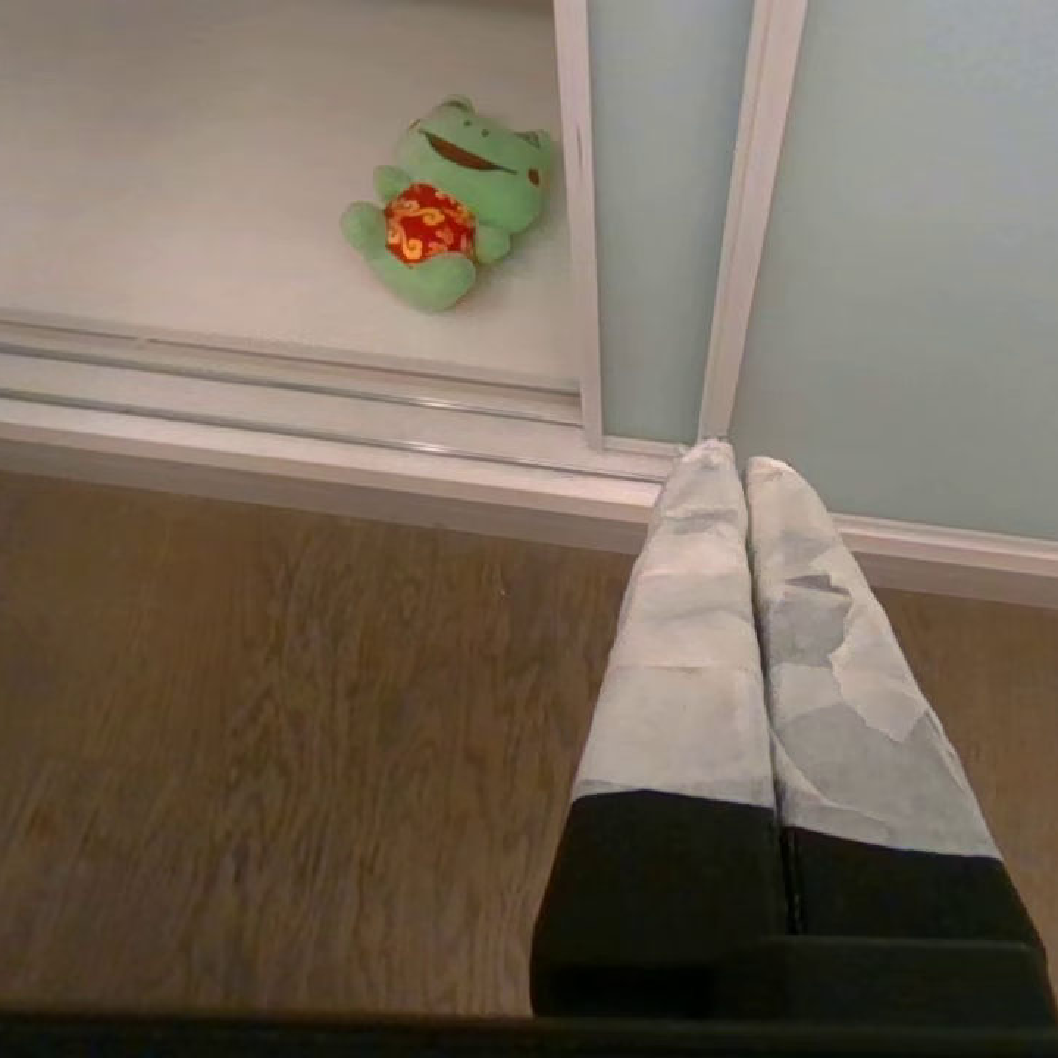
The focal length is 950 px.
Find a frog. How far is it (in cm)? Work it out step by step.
Position in the image: (463, 181)
Edges: (383, 281), (509, 127)
Size in pixels = sqrt((509 - 383)**2 + (281 - 127)**2) = 199 px
Actual size ~ 15.9 cm
Depth = focal length * actual size / size in pixels = 950 * 15.9 / 199 = 75.9 cm
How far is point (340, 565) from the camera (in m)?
0.75
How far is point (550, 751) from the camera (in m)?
0.70
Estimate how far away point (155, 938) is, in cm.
63.4
